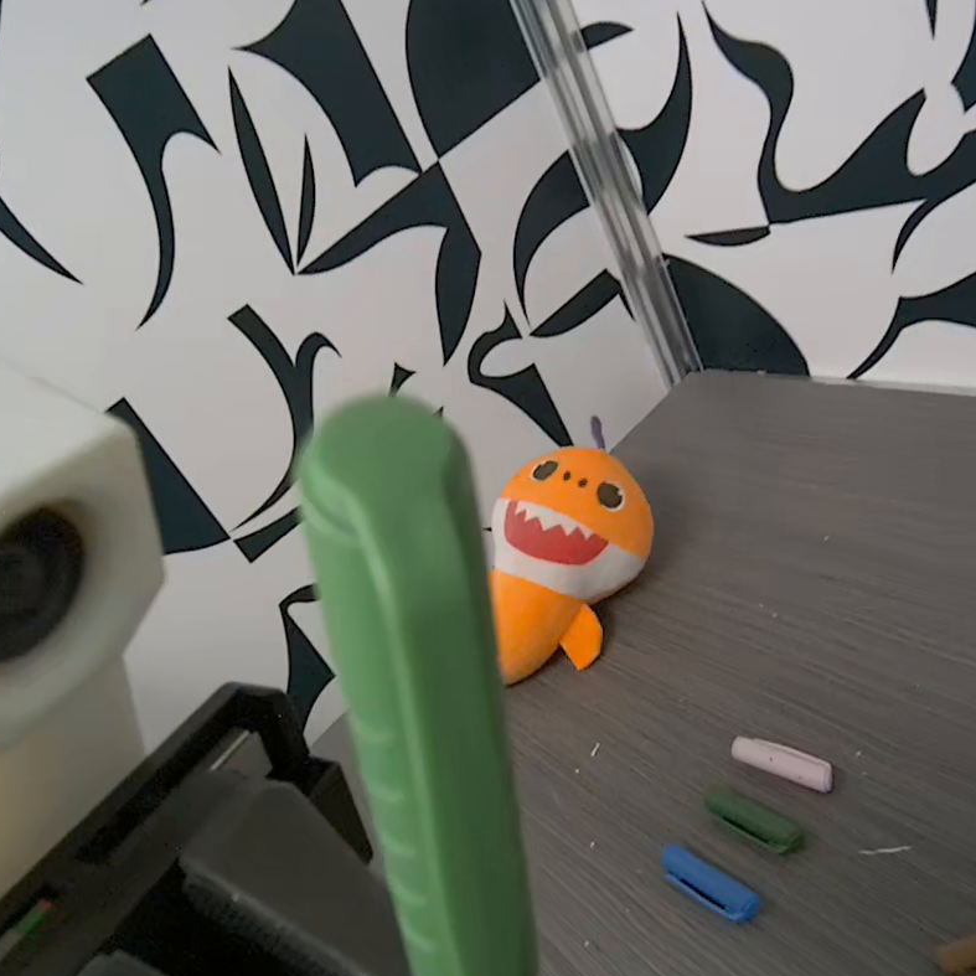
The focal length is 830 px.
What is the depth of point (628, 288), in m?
0.860
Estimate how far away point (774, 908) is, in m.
0.413
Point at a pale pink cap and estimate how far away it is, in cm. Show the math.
Pixel: (776, 759)
Edge pixels: (733, 743), (832, 780)
Size in pixels = √((832 − 733)² + (780 − 743)²) = 106 px
Real size ≈ 5.6 cm
Depth = focal length × real size ÷ size in pixels = 830 × 5.6 ÷ 106 = 43.8 cm
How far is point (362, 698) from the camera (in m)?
0.060
